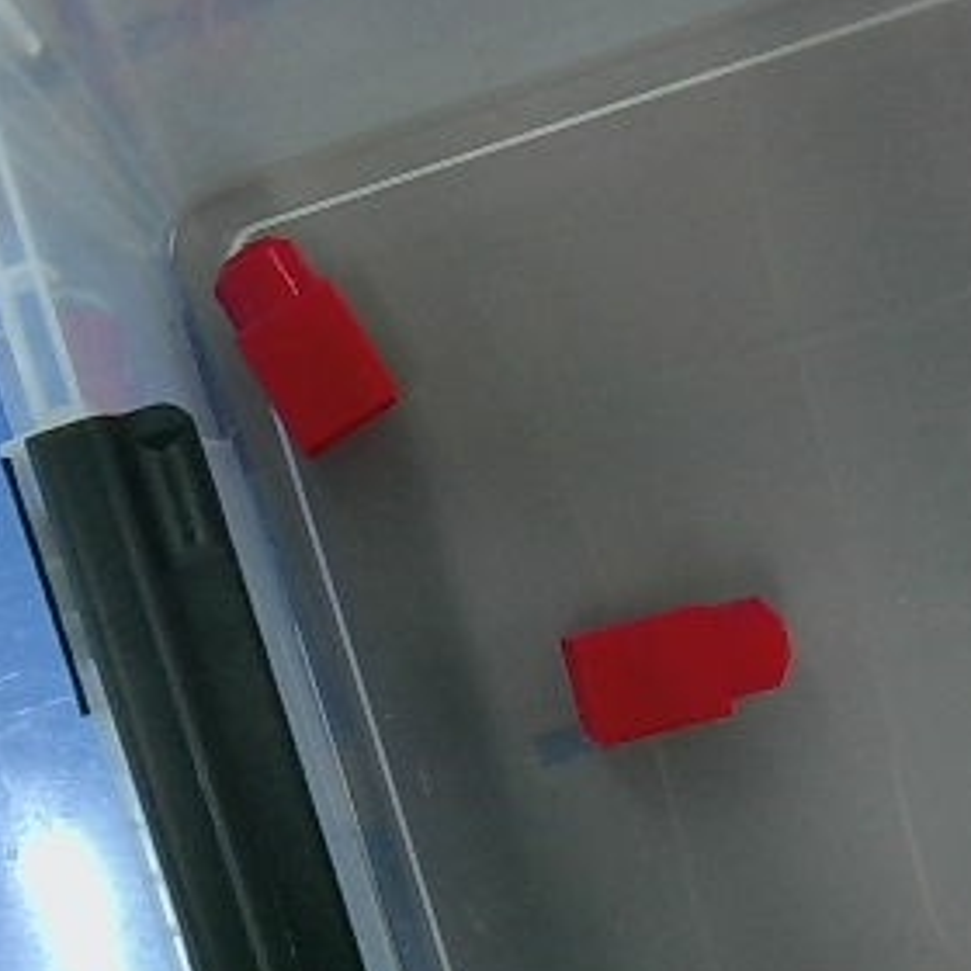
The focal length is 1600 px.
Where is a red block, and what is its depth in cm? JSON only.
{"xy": [667, 671], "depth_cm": 44.0}
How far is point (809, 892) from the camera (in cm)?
47.5
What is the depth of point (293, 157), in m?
0.47
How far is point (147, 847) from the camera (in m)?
0.32
